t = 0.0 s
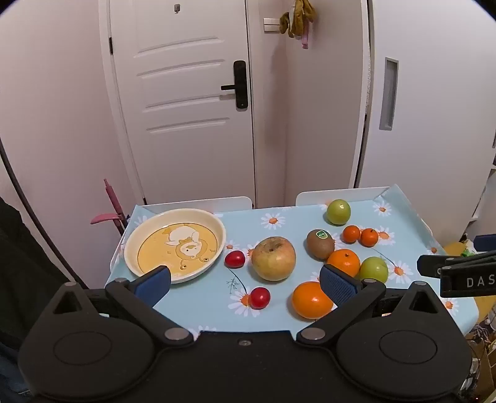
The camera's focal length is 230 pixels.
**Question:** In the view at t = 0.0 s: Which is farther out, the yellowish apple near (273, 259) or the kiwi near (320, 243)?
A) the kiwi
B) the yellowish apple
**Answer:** A)

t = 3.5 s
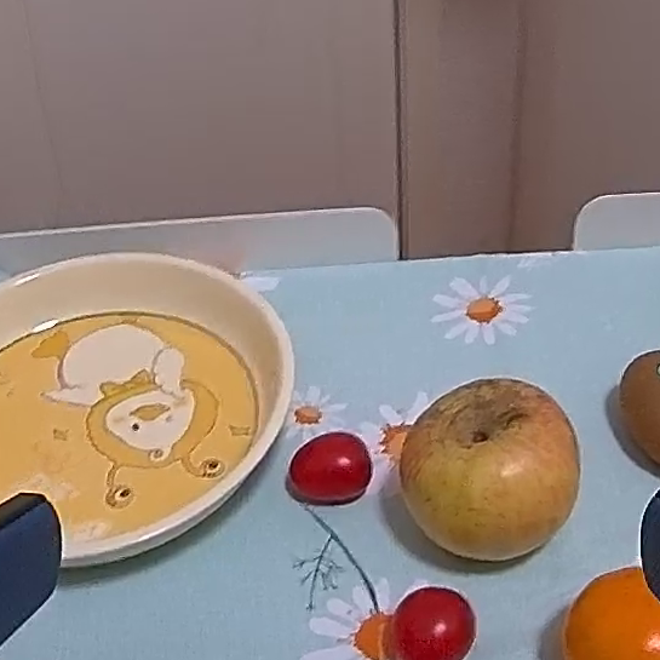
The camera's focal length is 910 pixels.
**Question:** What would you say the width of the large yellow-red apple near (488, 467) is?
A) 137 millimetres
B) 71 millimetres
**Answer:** B)

